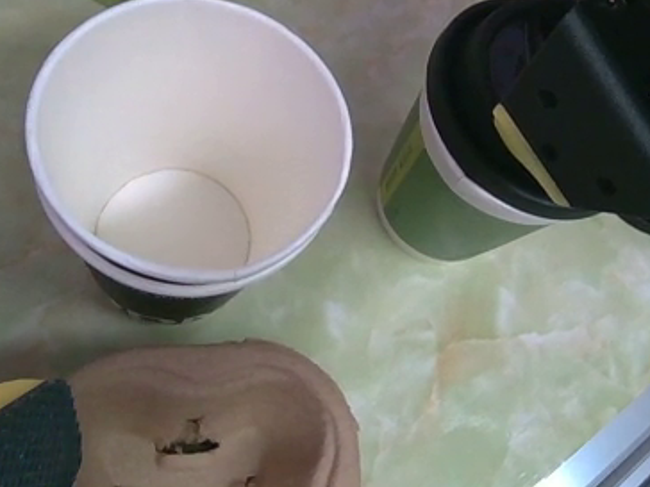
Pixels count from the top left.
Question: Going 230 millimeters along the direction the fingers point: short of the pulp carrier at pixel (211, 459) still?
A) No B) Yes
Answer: A)

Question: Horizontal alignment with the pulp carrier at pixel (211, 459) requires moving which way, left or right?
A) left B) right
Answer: A)

